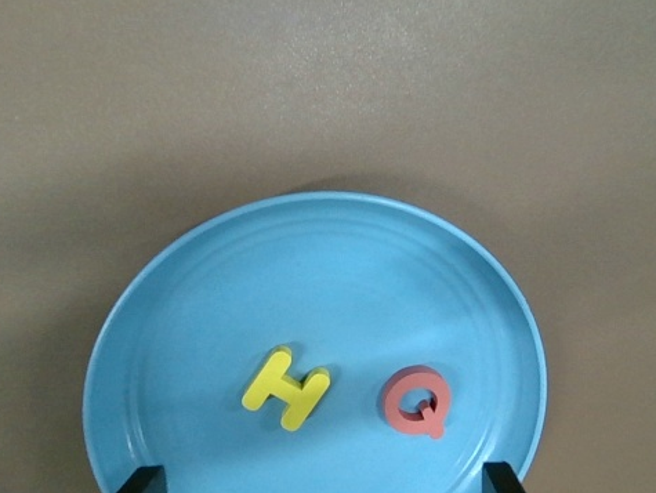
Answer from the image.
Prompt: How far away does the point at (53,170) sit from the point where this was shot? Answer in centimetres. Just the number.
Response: 21.8

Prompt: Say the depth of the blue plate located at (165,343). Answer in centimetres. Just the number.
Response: 23.0

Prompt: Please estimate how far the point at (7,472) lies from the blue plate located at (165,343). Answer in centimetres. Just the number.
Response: 9.9

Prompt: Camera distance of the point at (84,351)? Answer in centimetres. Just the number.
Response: 23.5

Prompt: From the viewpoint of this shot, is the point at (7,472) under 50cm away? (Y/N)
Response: Y

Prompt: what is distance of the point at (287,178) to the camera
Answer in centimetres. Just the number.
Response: 22.6

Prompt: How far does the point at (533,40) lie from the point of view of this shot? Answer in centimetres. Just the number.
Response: 22.1

